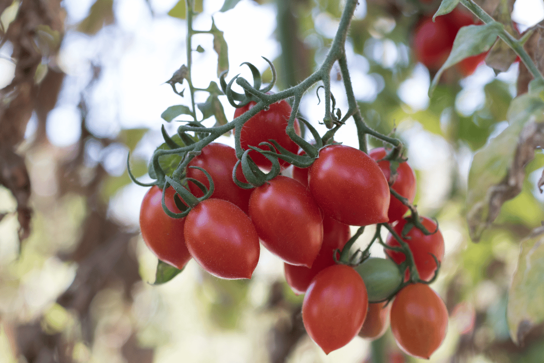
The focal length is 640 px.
Estimate the actual length of the ripe tomato at <335, 307>. Give it in cm. No need to be exact. Spell it out. Four centimetres.
Report the depth value at the ripe tomato at <335, 307>. Give it in cm. No need to be exact. Spell it out. Thirty centimetres.
How wide do my fingers need to spread to hold the ripe tomato at <335, 307> (cm)? No need to be exact. Spell it out. Three centimetres.
